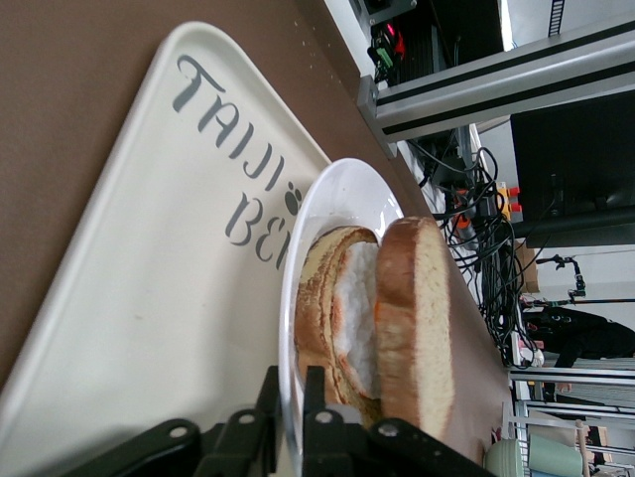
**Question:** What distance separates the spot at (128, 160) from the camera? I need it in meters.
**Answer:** 0.136

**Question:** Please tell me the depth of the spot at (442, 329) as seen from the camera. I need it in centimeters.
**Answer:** 21.0

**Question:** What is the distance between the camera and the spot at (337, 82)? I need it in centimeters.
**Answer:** 31.2

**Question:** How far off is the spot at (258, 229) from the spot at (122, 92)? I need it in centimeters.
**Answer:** 8.5

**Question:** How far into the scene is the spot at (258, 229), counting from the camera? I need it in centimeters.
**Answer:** 19.7

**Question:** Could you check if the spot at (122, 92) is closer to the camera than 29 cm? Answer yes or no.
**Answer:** yes

